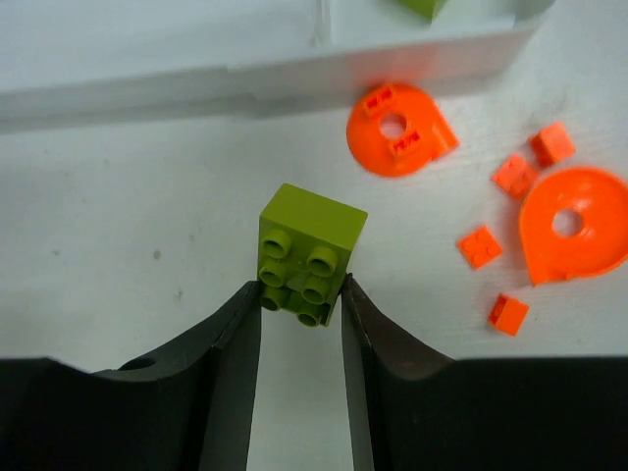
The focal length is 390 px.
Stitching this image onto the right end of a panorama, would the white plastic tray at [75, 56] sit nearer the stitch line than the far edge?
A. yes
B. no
A

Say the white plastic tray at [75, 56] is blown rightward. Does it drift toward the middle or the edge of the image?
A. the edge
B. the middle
B

